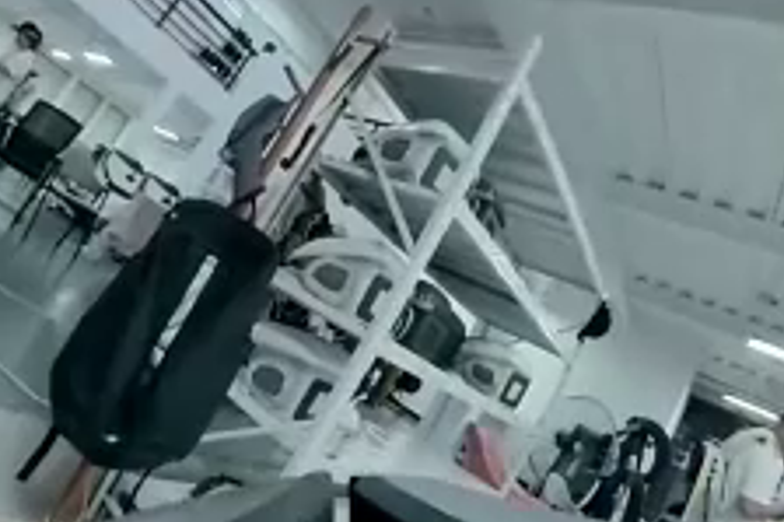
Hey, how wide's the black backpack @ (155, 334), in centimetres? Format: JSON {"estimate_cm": 31.0}
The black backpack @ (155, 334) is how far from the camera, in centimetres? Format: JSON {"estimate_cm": 102.3}
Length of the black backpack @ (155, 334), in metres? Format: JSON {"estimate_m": 0.573}
